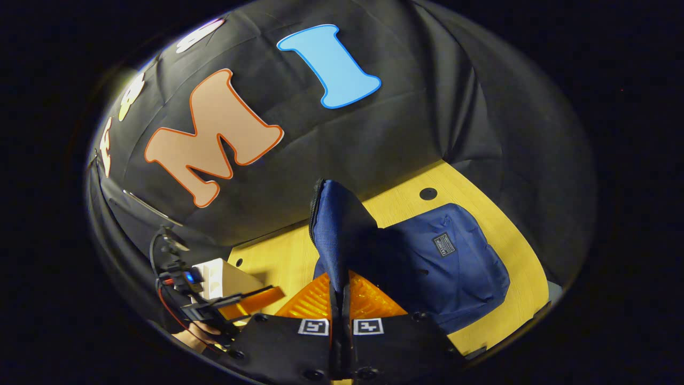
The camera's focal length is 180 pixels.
the spot at (204, 153) depth value: 32.3 centimeters
closest between the spot at (391, 77) and the spot at (474, 138): the spot at (391, 77)
camera-to-spot at (315, 254) distance: 49.9 centimeters
the spot at (381, 188) distance from viewpoint: 56.0 centimeters
the spot at (372, 191) camera depth: 55.8 centimeters
sensor-to-spot at (285, 310) distance: 7.9 centimeters
est. distance the spot at (474, 138) to the spot at (381, 188): 41.1 centimeters
